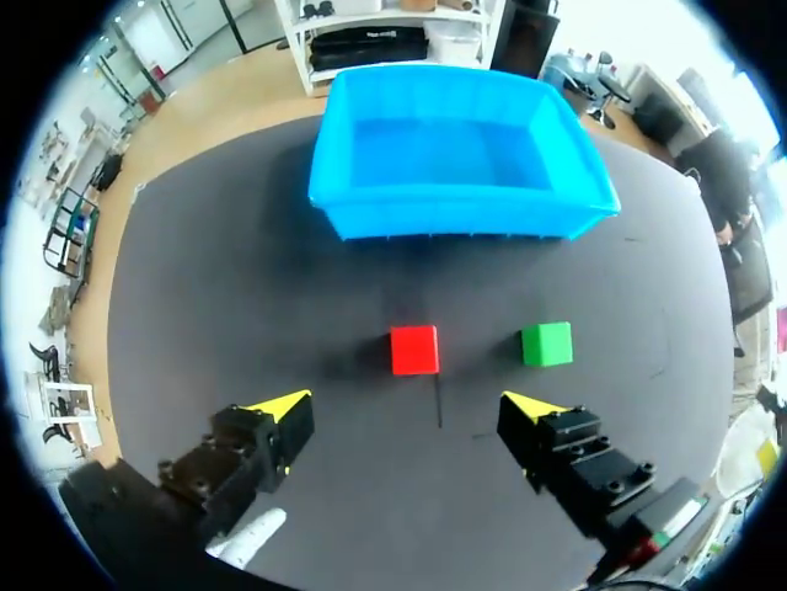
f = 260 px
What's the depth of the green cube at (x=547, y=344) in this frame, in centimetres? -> 16.2 centimetres
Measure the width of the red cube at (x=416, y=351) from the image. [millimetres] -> 31 millimetres
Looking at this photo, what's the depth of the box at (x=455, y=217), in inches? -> 6.9 inches
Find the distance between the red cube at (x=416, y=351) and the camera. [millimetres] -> 164 millimetres
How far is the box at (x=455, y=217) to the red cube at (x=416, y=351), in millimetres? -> 97 millimetres
